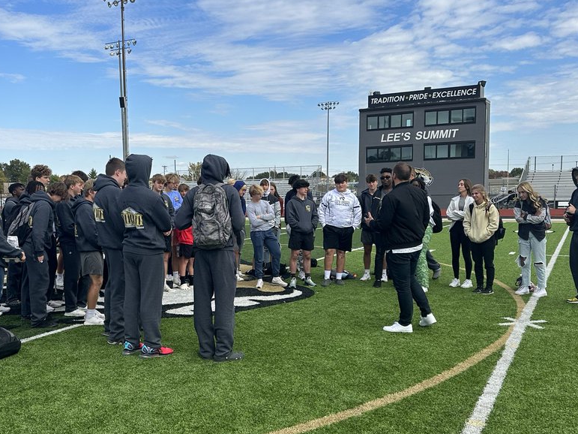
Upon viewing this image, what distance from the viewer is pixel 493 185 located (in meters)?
59.7

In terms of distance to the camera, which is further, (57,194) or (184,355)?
(57,194)

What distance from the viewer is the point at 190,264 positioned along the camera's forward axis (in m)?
11.0

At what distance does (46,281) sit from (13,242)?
0.90 metres

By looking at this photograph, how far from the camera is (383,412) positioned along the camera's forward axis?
430cm

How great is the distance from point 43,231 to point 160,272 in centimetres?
216

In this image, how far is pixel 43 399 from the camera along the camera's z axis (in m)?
4.41

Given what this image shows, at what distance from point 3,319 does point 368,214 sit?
6.64 m

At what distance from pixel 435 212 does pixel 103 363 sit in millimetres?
7150

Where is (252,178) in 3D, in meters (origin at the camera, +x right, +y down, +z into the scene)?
(-4.39, -4.45, 62.85)

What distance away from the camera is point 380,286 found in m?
10.2

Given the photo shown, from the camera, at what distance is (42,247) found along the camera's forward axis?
6.85m

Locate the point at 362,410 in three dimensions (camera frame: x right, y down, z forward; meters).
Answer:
(0.59, 1.58, 4.33)

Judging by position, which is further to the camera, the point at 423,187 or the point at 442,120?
the point at 442,120

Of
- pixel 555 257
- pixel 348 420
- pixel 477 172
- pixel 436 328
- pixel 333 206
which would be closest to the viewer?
pixel 348 420

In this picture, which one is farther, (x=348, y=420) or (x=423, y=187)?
(x=423, y=187)

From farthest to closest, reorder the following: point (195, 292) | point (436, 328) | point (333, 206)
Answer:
1. point (333, 206)
2. point (436, 328)
3. point (195, 292)

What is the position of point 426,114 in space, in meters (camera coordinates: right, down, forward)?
(11.76, -8.72, 48.15)

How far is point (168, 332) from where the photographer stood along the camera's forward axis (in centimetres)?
690

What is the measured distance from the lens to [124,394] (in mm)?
4559

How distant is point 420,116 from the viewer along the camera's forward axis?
48253 mm

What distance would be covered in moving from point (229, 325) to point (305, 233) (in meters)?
4.72

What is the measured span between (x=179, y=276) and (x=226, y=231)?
16.9 ft
